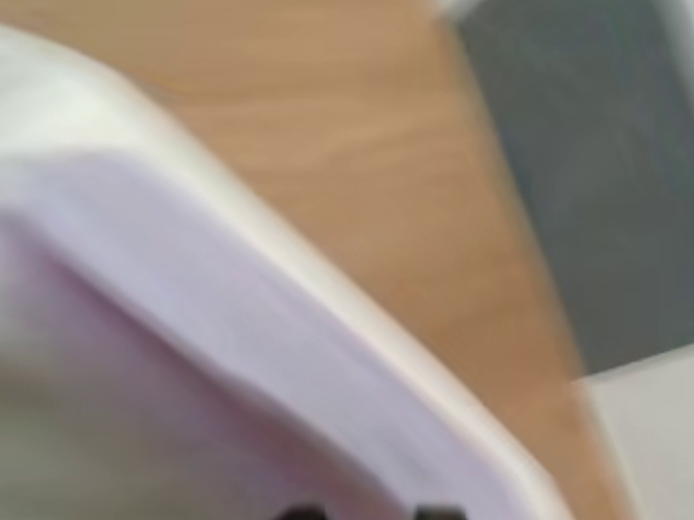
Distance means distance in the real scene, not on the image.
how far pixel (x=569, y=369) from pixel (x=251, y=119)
about 15.3 centimeters
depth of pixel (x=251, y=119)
about 28.3 centimeters
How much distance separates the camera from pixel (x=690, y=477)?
about 29.4 centimeters
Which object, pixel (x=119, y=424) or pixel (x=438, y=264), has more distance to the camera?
pixel (x=438, y=264)
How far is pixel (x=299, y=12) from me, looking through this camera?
about 31.0 centimeters
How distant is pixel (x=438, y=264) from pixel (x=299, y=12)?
about 10.2 centimeters
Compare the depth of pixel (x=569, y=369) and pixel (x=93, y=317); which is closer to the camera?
pixel (x=93, y=317)
